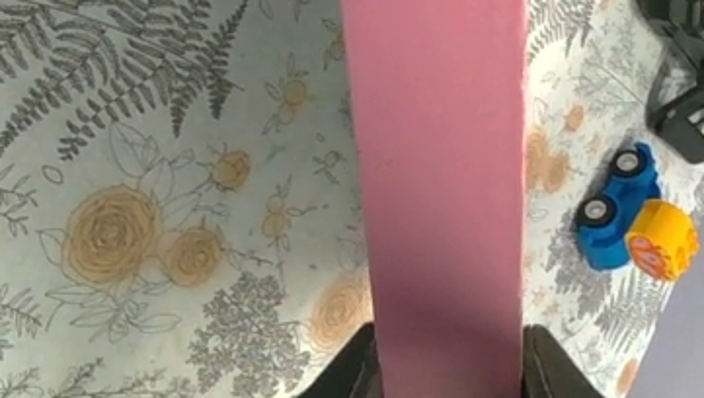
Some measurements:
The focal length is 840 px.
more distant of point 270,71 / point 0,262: point 270,71
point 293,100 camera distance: 37.5cm
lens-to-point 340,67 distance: 38.8cm
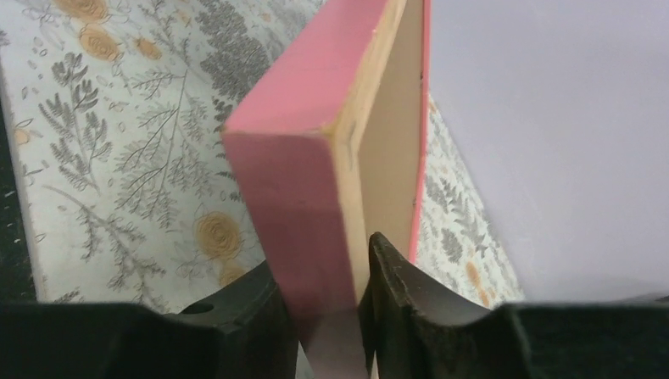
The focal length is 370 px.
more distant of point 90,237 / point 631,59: point 631,59
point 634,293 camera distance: 58.7cm
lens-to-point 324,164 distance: 6.6cm
